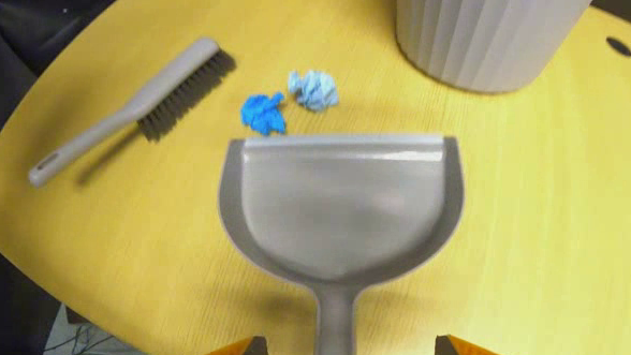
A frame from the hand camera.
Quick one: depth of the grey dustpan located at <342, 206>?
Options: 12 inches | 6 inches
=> 12 inches
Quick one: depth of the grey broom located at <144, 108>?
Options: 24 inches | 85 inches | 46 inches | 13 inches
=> 13 inches
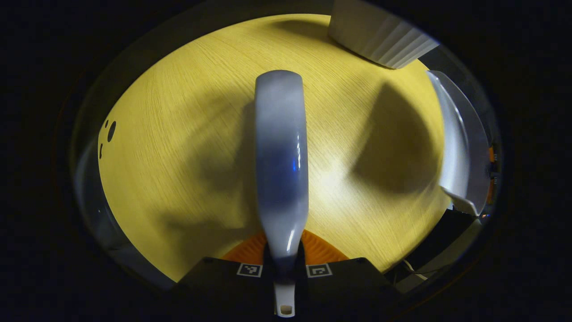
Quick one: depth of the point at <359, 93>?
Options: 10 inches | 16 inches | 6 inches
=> 6 inches
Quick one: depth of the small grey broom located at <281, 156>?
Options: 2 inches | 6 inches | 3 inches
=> 3 inches
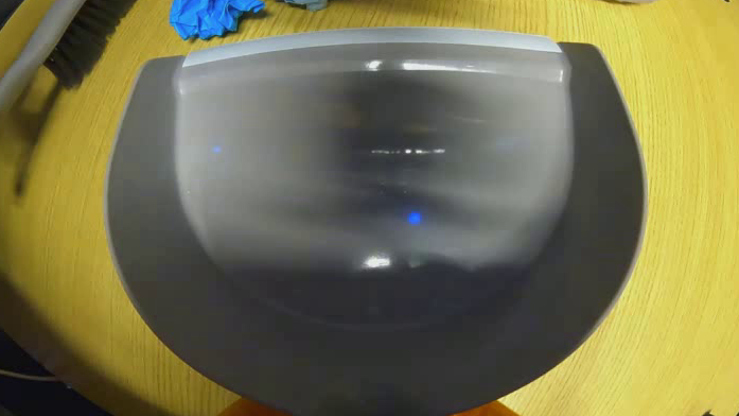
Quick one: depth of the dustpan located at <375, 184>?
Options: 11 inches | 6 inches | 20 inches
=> 6 inches
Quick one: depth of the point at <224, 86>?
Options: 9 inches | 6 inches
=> 6 inches
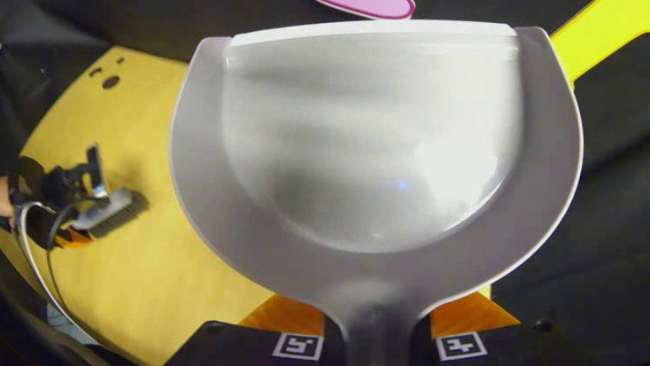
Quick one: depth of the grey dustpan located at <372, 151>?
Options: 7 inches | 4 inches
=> 7 inches
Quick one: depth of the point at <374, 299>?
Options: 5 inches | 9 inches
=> 5 inches
